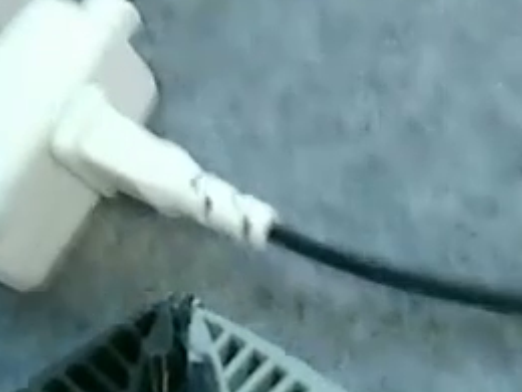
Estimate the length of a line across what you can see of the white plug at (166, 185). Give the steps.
Physical size ≈ 4.4 cm
Edge pixels: (67, 114), (245, 242)
Size in the image = sqrt((245 - 67)^2 + (242 - 114)^2) = 219 px
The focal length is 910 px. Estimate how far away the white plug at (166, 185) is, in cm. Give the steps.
Depth = focal length * physical size / size in the image = 910 * 4.4 / 219 = 18.3 cm
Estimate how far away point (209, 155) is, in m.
0.195
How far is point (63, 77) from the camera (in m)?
0.184
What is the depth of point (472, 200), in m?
0.171
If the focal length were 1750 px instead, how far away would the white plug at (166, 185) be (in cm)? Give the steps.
Depth = focal length * physical size / size in the image = 1750 * 4.4 / 219 = 35.2 cm
